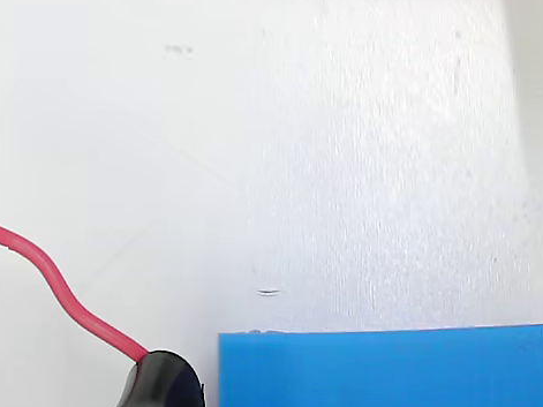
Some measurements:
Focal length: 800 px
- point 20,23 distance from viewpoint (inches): 6.6
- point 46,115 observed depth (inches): 6.5
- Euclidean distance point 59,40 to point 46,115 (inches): 0.7
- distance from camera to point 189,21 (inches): 6.6
